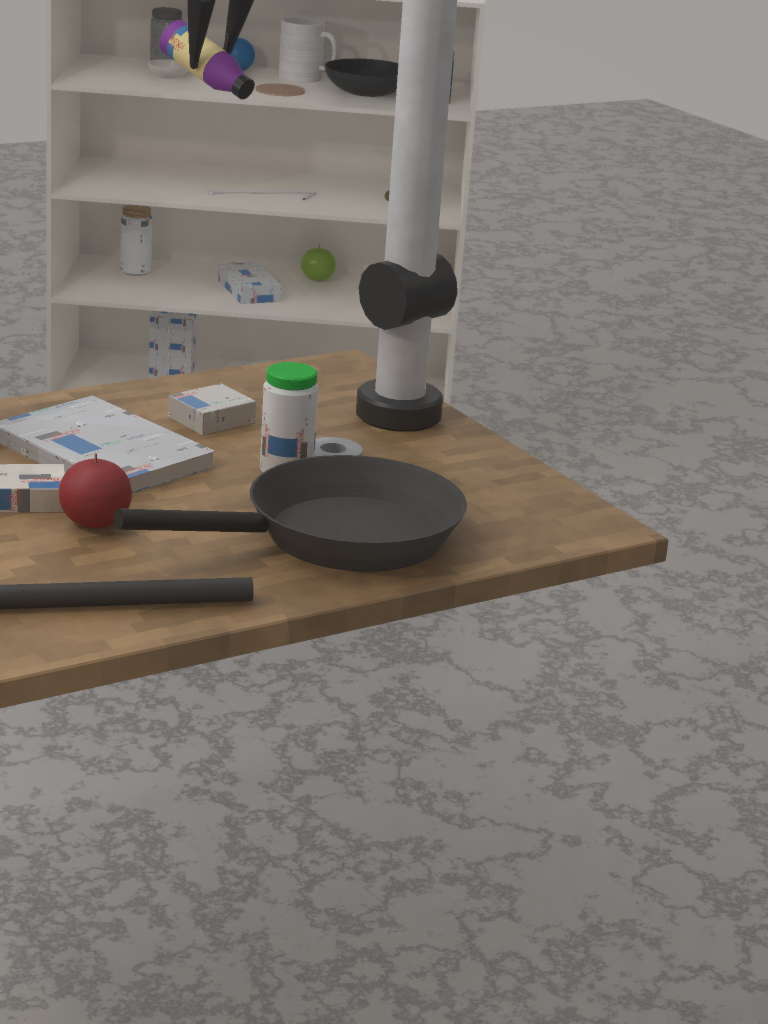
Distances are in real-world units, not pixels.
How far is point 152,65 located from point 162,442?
174.4 cm

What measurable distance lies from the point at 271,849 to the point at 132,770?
1.014 ft

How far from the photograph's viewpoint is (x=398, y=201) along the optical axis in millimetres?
2395

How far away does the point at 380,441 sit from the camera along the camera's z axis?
2.452 m

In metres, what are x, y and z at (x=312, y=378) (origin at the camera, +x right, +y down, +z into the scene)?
(-0.082, -0.154, 2.274)

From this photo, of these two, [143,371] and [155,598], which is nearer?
[155,598]

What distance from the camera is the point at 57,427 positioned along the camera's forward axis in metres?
2.366

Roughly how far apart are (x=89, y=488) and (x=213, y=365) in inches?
86.20

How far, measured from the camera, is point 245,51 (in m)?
3.976

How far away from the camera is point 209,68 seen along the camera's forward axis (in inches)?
102.39

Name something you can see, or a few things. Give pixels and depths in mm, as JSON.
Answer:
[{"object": "jar", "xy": [288, 414], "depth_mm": 2275}, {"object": "bottle", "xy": [209, 61], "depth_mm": 2601}]

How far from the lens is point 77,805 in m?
3.074

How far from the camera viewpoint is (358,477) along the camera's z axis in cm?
228.2

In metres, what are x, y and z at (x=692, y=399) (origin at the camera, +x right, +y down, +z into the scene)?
(0.772, -0.282, 4.951)

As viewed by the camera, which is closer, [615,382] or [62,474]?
[62,474]

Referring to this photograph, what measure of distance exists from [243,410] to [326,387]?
0.617 ft

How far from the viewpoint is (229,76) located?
259.7cm

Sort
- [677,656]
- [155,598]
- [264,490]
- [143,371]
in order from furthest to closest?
[143,371], [677,656], [264,490], [155,598]
